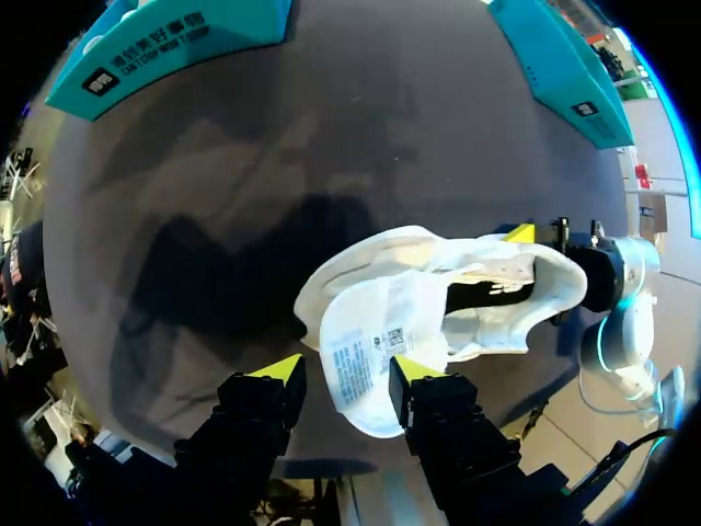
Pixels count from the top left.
What's the camera's distance to the point at (211, 159) (cm)? Digits only. Answer: 18.8
Does the gap between the lens and the point at (503, 251) exceed 9.9 cm? Answer: yep
I'm trying to tell which is farther from the camera, the point at (351, 258) or the point at (464, 182). Answer: point at (464, 182)
the point at (286, 129) or the point at (519, 148) nearer to camera Answer: point at (286, 129)
